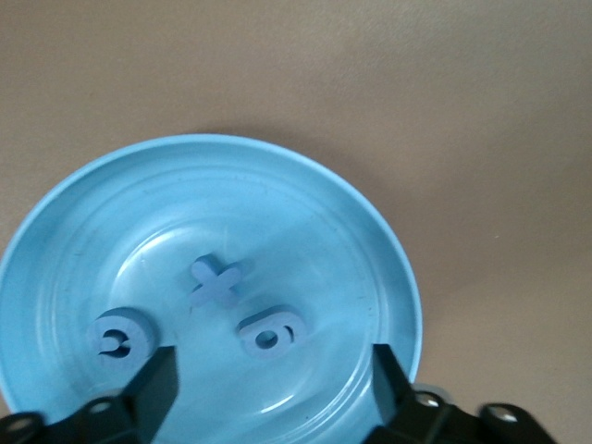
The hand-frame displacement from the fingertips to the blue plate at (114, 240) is 78 millimeters to the left, 51 millimeters up and 14 millimeters forward.
